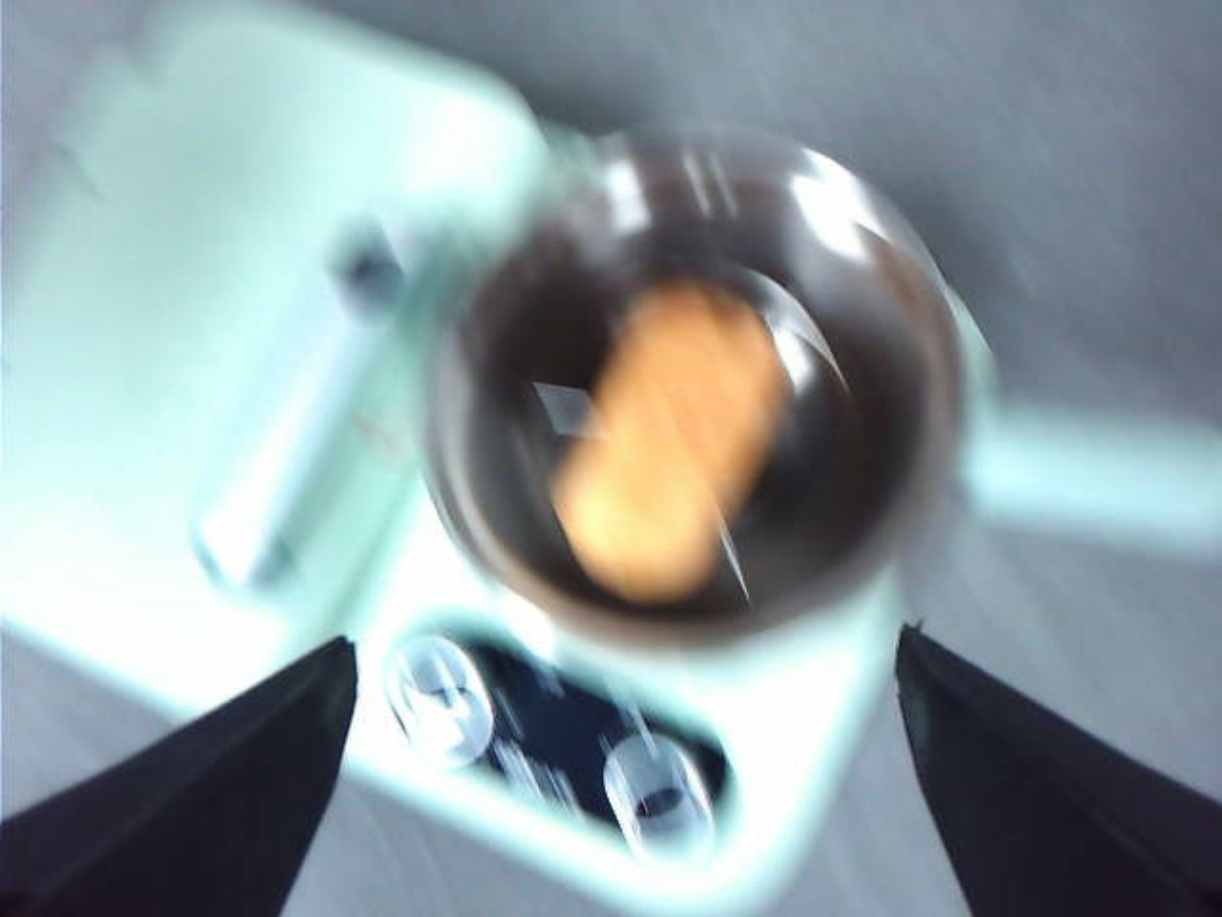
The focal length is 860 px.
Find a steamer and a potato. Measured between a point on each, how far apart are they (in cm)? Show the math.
Steamer: at (688, 402), depth ≈ 24.5 cm
Potato: at (667, 461), depth ≈ 24.4 cm
Difference across the image ≈ 1.8 cm
Depth difference = 24.5 - 24.4 = 0.1 cm
Straight-line distance = √(difference across the image² + depth difference²) = √(1.8² + 0.1²) = 1.8 cm
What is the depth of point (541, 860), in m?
0.369
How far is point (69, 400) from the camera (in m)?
0.310
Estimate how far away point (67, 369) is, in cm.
31.1
